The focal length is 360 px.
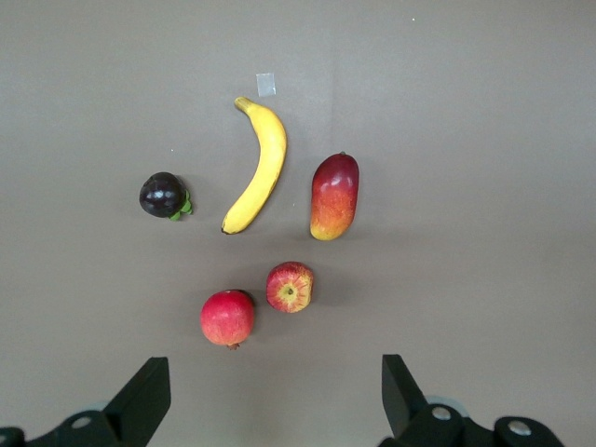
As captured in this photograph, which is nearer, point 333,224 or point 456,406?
point 333,224

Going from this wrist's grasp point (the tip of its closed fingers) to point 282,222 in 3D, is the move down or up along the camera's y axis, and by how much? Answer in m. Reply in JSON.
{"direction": "up", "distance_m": 0.070}

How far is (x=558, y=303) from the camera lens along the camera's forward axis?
0.56 metres

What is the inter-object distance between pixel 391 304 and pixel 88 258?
47.4cm

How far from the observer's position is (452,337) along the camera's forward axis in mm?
571

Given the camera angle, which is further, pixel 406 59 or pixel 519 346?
pixel 519 346

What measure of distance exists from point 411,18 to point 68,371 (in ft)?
2.47

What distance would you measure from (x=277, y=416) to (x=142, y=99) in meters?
0.54

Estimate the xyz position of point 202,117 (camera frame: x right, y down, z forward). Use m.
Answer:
(-0.139, -0.156, 0.510)

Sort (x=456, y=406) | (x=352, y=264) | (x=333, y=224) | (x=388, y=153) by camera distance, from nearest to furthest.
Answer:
(x=333, y=224)
(x=388, y=153)
(x=352, y=264)
(x=456, y=406)

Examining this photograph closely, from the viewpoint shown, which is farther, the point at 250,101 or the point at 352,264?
the point at 352,264

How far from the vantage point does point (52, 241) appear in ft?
1.80

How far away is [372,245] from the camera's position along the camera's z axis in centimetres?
54.3

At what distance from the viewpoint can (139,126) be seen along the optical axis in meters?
0.51

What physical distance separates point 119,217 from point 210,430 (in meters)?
0.39

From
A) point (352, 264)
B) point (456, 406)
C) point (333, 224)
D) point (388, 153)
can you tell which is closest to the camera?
point (333, 224)

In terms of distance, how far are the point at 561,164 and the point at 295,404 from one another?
1.809 ft

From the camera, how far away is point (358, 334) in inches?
22.53

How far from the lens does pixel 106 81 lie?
502mm

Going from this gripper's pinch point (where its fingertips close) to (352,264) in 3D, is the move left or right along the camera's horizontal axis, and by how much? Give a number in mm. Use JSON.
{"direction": "right", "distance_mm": 89}

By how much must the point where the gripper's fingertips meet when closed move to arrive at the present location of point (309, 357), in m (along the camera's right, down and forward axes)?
(0.024, 0.147, 0.417)

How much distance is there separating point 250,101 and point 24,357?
0.56 metres

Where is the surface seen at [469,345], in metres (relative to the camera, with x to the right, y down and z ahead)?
(0.270, 0.188, 0.573)

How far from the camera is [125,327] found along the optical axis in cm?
57.6

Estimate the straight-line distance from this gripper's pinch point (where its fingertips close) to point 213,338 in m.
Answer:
0.38

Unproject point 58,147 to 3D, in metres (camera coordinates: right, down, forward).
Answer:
(-0.353, -0.116, 0.521)

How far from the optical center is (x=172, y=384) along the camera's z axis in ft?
1.96
